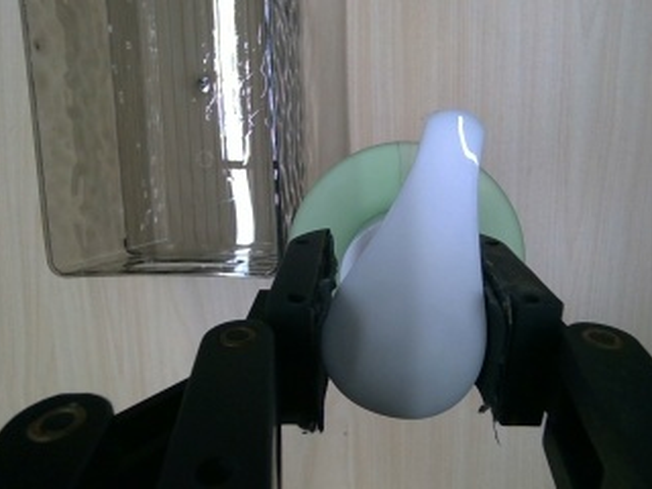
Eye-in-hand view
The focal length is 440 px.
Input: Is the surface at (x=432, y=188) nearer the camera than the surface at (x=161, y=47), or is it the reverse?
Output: The surface at (x=432, y=188).
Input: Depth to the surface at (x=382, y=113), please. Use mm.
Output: 317 mm.
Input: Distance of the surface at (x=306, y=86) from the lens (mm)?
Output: 324 mm.
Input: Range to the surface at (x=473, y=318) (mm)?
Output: 85 mm.
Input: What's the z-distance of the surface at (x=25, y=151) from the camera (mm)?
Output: 372 mm.
